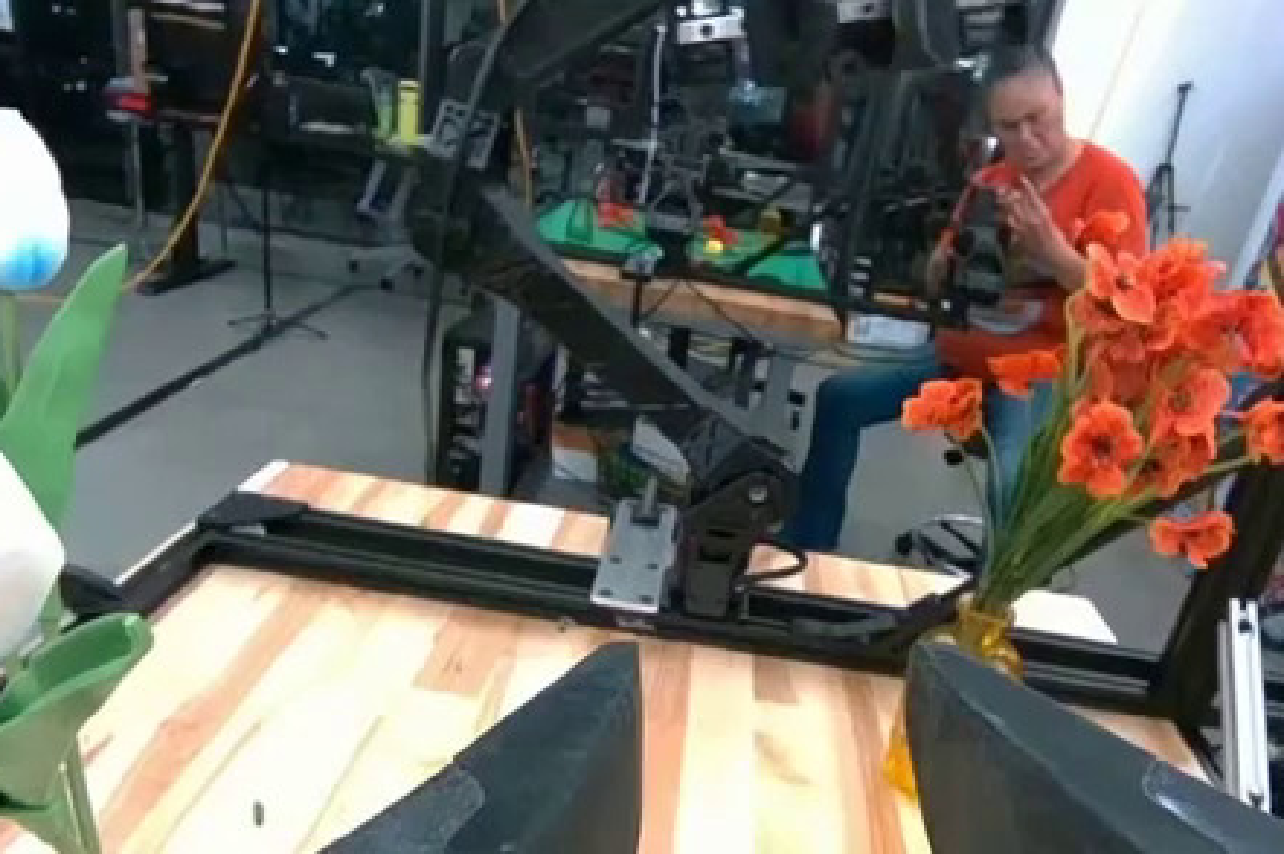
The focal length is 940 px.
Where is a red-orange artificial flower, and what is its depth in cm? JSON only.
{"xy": [1102, 445], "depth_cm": 39.7}
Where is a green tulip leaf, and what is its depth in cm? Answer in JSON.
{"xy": [56, 692], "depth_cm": 14.3}
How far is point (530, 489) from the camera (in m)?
2.273
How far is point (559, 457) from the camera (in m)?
2.406
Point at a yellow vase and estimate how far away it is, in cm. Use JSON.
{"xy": [986, 623], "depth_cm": 54.0}
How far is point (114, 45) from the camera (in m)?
3.818
